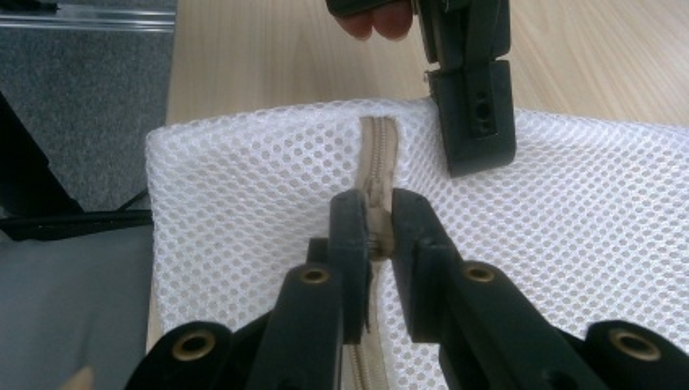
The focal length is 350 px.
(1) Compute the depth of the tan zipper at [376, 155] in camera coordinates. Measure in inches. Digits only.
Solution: 4.1
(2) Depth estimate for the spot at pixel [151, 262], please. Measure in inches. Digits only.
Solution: 7.2
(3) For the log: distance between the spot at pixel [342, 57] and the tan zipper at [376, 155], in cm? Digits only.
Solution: 11.4
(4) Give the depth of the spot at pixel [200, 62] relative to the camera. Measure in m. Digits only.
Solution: 0.179
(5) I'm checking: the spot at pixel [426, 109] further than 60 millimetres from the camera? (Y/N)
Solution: Y
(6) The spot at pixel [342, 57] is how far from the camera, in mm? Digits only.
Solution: 197
